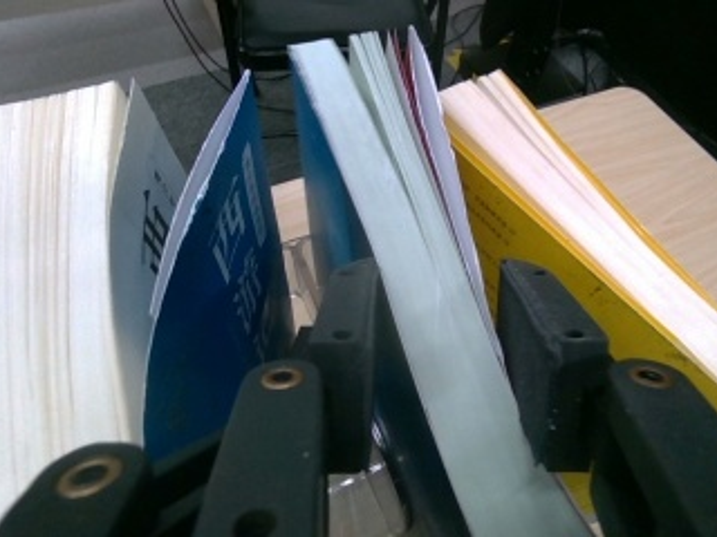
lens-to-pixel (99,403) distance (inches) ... 3.4
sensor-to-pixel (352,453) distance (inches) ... 3.0
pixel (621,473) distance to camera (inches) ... 2.6
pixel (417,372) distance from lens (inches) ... 3.5
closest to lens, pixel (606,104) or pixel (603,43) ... pixel (606,104)
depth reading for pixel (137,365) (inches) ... 3.9
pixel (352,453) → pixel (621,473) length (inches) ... 1.6
